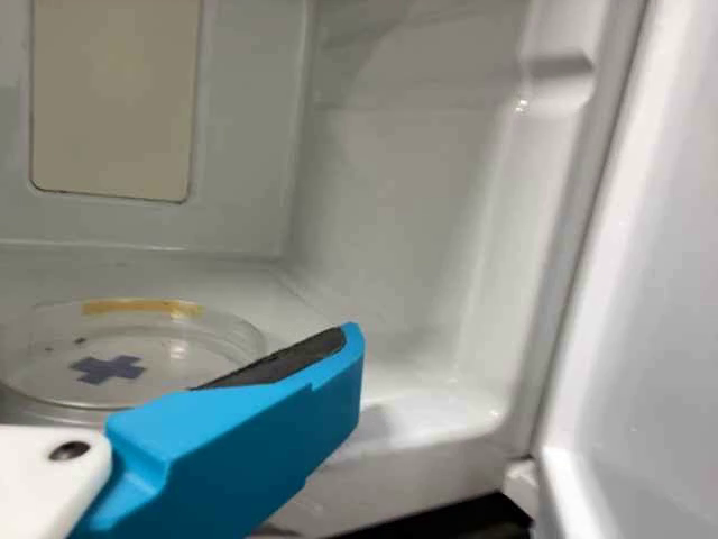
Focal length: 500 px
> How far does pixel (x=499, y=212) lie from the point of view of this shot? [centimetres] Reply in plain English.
From the viewpoint of this photo, pixel (x=499, y=212) is 21.8 centimetres away.
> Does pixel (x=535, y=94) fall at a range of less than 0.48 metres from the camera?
Yep.
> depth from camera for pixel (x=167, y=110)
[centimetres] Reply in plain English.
The distance between the lens and pixel (x=167, y=110) is 34.8 centimetres.
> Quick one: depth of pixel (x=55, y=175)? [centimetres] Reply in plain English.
Pixel (x=55, y=175) sits 33.1 centimetres from the camera.
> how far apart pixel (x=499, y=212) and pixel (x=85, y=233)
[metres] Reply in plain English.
The distance of pixel (x=499, y=212) from pixel (x=85, y=233) is about 0.278 metres.
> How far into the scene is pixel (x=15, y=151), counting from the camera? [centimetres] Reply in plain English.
Pixel (x=15, y=151) is at a depth of 31.9 centimetres.
